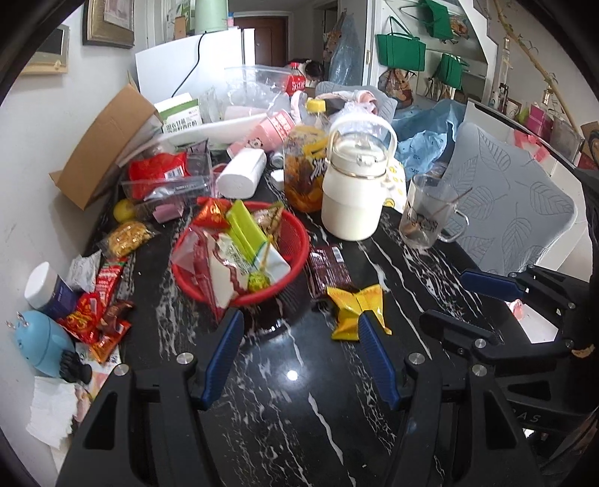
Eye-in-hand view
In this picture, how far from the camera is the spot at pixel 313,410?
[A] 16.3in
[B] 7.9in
B
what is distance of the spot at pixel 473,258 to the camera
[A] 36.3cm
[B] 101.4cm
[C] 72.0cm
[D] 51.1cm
D
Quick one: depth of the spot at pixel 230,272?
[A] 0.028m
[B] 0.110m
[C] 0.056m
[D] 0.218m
D
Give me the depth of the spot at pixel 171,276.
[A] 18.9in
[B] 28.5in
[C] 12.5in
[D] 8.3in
C
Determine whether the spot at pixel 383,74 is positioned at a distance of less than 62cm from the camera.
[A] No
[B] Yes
A
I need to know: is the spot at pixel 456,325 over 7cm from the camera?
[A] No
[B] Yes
B
